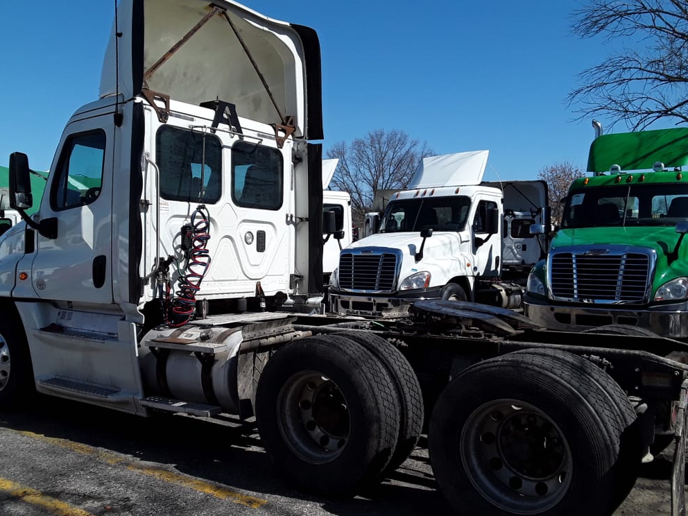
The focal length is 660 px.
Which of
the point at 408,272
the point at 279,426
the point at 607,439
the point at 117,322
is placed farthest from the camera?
the point at 408,272

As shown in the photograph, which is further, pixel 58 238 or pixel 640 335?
pixel 58 238

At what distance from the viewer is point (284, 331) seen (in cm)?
577

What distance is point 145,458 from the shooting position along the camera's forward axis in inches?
217

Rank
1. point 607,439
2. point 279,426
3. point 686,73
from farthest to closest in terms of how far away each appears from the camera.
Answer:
point 686,73, point 279,426, point 607,439

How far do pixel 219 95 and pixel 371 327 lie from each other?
327 cm

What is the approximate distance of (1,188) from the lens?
22904 millimetres

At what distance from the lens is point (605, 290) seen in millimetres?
8580

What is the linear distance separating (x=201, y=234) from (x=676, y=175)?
23.7 feet

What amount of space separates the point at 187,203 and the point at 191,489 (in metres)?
2.56

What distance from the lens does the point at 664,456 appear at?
4921 mm

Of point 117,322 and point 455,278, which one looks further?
point 455,278

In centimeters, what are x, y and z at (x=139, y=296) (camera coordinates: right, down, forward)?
(-175, 33, 560)

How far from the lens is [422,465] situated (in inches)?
213

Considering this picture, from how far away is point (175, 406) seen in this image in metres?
5.27

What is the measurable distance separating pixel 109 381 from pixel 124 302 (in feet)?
2.61

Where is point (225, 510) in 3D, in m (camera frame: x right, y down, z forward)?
(-0.79, 1.70, 4.38)

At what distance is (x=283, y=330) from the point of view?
578cm

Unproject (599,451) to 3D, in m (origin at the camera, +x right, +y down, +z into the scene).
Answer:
(1.34, 1.02, 3.48)

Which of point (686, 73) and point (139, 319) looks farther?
point (686, 73)

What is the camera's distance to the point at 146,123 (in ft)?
18.6

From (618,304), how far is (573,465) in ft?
17.6

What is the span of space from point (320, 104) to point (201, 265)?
2.35m
